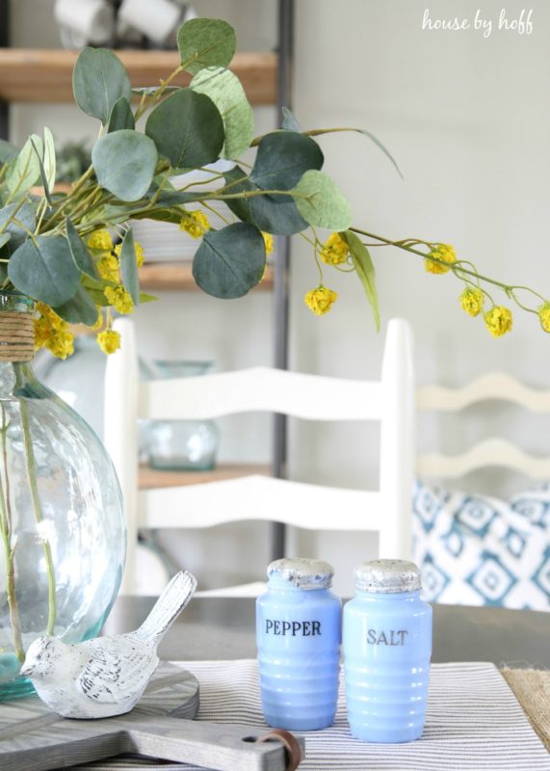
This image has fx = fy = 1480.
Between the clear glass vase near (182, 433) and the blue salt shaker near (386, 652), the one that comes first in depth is the blue salt shaker.
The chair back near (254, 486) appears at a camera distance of 1.9 m.
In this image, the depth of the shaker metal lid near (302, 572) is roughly 1.1 m.
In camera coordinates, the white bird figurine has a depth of 1.1 m.
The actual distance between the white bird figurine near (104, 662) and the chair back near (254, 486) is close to 0.8 m.
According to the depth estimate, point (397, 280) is 2.7 m from the camera.
